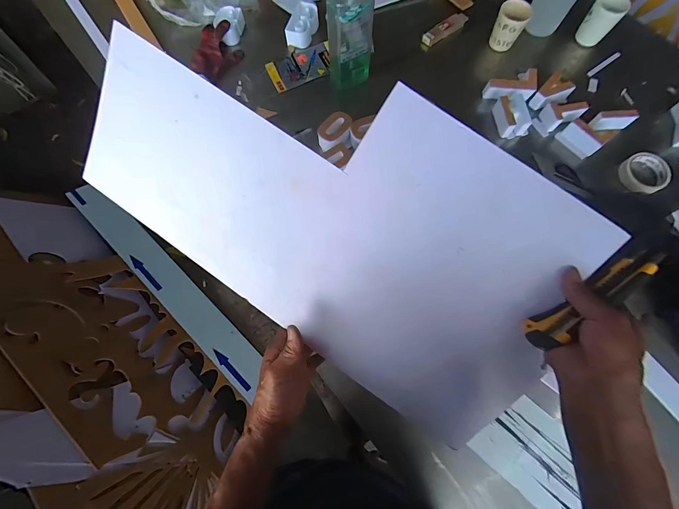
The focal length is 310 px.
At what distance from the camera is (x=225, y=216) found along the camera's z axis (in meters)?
0.417

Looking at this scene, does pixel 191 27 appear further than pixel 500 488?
Yes

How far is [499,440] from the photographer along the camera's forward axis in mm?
563

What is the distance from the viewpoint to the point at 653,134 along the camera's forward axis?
2.428ft

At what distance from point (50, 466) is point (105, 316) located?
56.7 cm

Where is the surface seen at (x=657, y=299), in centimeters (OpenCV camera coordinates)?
(63.7, 9.1, 62.6)

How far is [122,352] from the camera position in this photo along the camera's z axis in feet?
3.727

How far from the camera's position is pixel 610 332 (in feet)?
0.916

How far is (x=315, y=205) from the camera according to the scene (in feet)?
1.275

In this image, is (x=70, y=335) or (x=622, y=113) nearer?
(x=622, y=113)

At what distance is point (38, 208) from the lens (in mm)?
1314

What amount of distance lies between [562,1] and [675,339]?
799 mm

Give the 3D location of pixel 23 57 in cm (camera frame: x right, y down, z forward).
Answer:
(-165.2, -103.1, 163.3)

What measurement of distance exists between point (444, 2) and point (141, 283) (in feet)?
5.050

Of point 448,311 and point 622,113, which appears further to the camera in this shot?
point 622,113

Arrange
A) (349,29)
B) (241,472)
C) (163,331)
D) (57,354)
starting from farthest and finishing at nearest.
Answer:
(163,331) → (57,354) → (349,29) → (241,472)

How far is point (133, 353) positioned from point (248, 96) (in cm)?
102.1

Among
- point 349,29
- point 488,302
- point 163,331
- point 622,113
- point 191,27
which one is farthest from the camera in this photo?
point 163,331

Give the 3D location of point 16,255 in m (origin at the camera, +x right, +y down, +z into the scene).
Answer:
(-1.156, 0.002, 1.118)

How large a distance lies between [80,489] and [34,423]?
0.656ft

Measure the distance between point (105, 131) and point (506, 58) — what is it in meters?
0.909

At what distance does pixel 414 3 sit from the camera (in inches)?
34.02

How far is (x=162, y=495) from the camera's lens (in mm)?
889
